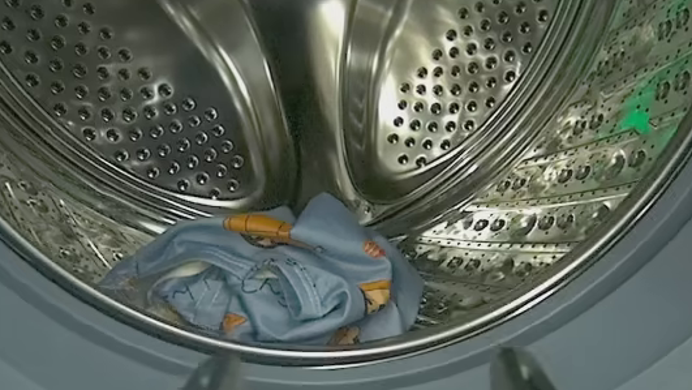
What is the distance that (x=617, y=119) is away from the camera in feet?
1.454

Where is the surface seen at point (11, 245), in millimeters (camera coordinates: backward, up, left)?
(-229, -18, 117)

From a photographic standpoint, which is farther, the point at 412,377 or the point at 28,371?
the point at 412,377

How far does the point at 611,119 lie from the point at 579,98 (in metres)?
0.046

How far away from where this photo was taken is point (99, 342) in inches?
8.80

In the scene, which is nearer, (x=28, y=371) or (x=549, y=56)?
(x=28, y=371)

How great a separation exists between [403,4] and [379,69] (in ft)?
0.162

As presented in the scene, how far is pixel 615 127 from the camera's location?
17.37 inches

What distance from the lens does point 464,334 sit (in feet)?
0.950

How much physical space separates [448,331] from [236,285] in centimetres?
11.4

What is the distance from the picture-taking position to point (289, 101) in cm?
48.8

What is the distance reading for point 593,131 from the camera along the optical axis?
1.522 feet

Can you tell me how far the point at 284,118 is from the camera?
49.6 cm

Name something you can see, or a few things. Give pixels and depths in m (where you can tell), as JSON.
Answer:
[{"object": "drum", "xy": [98, 63]}, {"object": "garment", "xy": [283, 281], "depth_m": 0.328}]

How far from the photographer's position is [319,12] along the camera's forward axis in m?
0.456

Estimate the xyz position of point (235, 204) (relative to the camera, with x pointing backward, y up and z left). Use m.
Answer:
(-0.535, -0.008, 0.091)

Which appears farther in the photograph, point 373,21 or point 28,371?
point 373,21

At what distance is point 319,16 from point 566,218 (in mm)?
222
